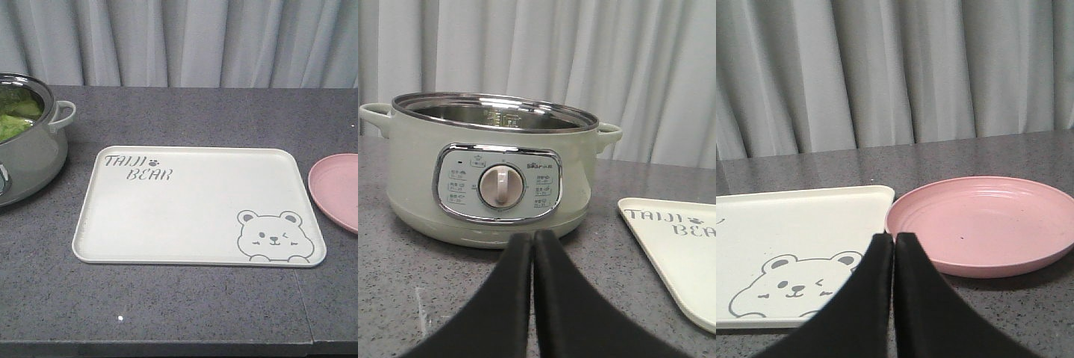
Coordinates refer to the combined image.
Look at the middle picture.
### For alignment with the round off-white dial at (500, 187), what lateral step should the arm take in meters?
Left by 0.022 metres

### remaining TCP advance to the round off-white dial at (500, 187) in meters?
0.187 metres

